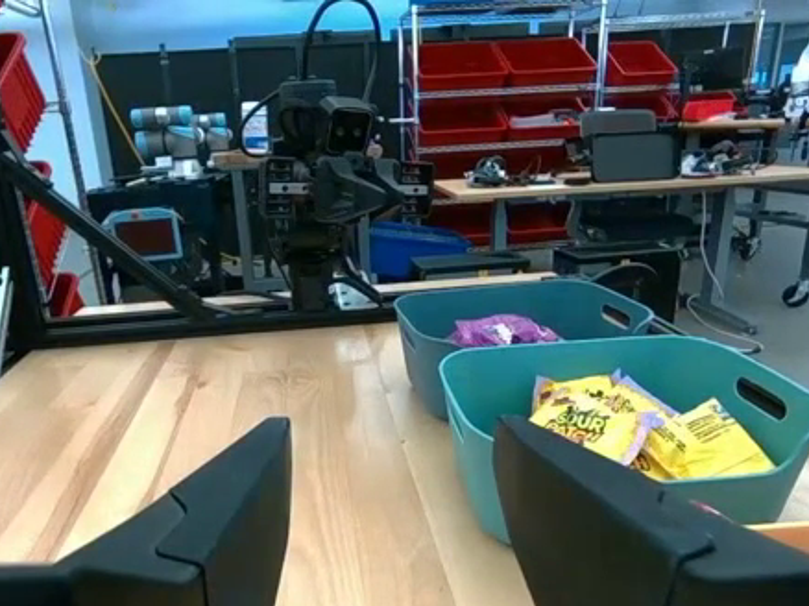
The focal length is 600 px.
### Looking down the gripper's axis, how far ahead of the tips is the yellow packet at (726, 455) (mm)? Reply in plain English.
Along where the gripper points, the separation between its tips and the yellow packet at (726, 455) is 211 mm.

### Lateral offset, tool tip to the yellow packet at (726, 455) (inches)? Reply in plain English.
Measured sideways from the fingers, the position of the yellow packet at (726, 455) is 8.8 in to the right.

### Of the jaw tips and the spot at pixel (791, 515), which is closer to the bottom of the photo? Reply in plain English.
The spot at pixel (791, 515) is nearer the bottom of the photo than the jaw tips.

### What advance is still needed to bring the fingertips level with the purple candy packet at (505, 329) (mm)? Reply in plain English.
Depth-wise, along the approach, the purple candy packet at (505, 329) lies in front of the fingers by 394 mm.

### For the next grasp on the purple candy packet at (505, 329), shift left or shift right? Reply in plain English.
In the photo, the purple candy packet at (505, 329) is found to the right of the gripper.

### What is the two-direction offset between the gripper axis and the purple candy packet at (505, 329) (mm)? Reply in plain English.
Aligning the claw with the purple candy packet at (505, 329) in gripper coordinates takes 136 mm to the right and 122 mm down.

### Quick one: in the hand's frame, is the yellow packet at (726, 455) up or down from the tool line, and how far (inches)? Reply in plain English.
The up/down offset of the yellow packet at (726, 455) from the tool axis, in the gripper's own frame, is 5.3 in down.

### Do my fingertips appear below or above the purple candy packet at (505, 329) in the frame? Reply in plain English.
The fingertips appear below the purple candy packet at (505, 329) in the frame.

